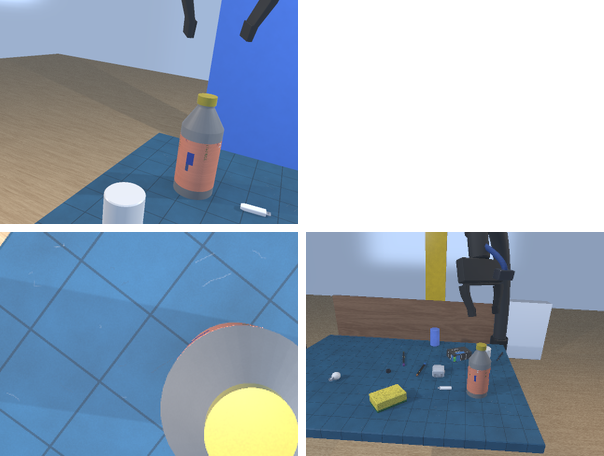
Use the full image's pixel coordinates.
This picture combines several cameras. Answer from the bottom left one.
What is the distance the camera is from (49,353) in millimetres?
356

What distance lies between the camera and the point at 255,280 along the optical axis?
341 millimetres

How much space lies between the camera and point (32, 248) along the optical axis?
1.160 feet

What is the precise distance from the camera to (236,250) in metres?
0.341
